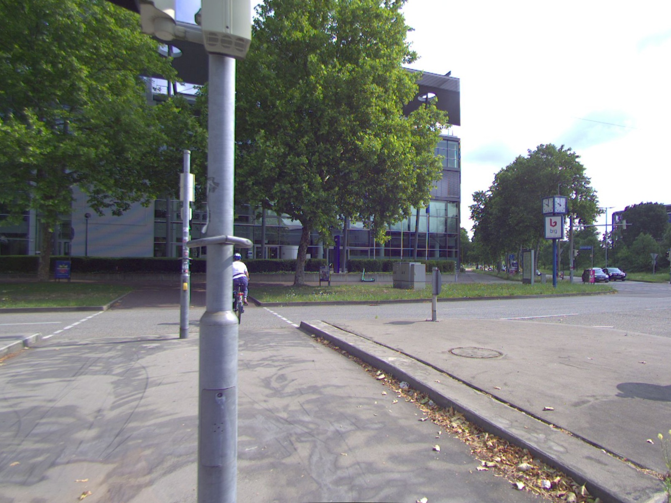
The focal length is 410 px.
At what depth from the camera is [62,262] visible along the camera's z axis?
26647 mm

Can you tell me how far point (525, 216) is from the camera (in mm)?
46167

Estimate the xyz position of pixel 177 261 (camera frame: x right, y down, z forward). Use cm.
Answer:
(-1079, 67, 2873)

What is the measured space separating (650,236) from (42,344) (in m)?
88.0

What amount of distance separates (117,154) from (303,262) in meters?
17.2

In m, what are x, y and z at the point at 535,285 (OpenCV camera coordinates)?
(11.04, 1.81, 22.28)

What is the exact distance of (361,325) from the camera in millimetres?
9134

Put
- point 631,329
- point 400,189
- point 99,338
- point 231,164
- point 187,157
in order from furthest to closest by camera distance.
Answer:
point 187,157 > point 400,189 > point 231,164 > point 631,329 > point 99,338

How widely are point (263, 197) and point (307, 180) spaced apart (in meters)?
2.13

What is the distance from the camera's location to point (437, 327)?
8.85 m

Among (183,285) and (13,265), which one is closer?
(183,285)

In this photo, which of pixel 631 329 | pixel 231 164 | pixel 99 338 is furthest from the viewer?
pixel 231 164

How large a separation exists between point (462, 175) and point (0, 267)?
4559 centimetres

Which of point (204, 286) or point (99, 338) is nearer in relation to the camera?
point (99, 338)

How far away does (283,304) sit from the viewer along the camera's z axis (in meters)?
11.0

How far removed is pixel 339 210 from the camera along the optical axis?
62.3 ft

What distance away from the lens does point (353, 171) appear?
2016 centimetres

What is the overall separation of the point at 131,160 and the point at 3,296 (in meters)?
6.91

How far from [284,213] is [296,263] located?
13460 mm

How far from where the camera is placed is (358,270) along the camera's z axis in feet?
109

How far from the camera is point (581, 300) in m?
16.6

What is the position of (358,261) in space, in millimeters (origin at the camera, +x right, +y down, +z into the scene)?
(1971, 804, 34643)

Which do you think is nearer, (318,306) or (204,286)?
(318,306)
